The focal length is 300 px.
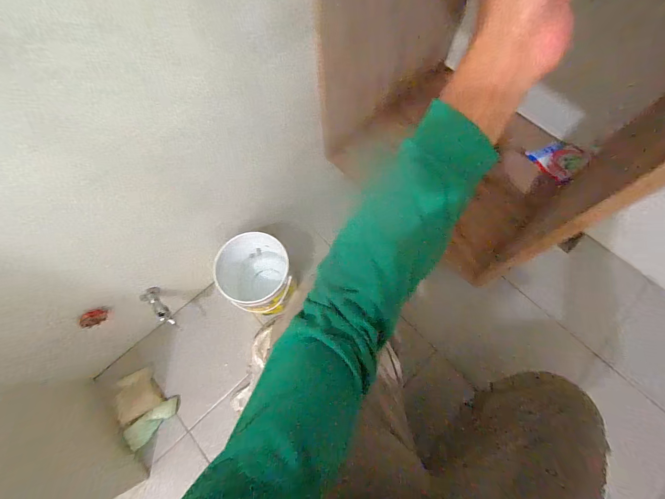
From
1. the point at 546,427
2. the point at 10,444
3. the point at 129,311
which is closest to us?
the point at 546,427

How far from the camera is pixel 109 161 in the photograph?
1.921ft

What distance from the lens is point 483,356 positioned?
86.7 cm

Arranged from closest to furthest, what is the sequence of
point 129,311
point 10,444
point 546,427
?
point 546,427
point 10,444
point 129,311

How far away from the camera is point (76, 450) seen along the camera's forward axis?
2.481ft

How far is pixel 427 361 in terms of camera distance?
32.24 inches

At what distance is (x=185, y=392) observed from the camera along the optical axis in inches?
30.48

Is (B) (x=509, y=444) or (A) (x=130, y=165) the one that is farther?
(A) (x=130, y=165)

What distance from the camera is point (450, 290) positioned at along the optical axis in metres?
0.94

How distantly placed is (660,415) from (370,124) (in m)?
1.03

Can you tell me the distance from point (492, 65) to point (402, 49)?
56.2 cm

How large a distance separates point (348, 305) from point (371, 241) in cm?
6.3

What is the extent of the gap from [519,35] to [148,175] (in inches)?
28.55

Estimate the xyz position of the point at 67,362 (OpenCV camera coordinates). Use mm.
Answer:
(-605, 258, 693)

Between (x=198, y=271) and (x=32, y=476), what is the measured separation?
1.850 ft

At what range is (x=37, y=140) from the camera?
0.44 metres

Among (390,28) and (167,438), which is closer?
(390,28)

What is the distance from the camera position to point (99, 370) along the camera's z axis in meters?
0.78

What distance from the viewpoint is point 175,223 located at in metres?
0.79

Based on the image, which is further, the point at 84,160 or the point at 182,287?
the point at 182,287

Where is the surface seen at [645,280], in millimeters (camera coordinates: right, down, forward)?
(865, 86, 838)

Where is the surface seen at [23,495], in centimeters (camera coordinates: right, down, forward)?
(-69.3, 55.2, 68.1)

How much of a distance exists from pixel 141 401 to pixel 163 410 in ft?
0.24
